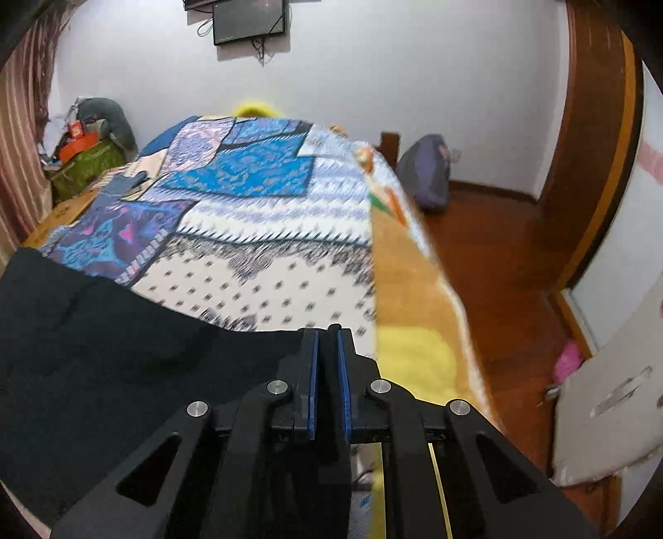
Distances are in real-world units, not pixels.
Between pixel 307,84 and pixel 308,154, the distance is 1057 mm.
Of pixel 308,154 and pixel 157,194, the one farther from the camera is pixel 308,154.
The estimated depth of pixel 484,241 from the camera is 1165 mm.
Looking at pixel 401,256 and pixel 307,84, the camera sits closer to pixel 401,256.
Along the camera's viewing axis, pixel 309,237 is 284 mm out.
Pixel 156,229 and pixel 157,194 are 119 mm apart.
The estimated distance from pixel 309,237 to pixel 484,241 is 1249 mm.
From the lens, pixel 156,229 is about 278 mm away.
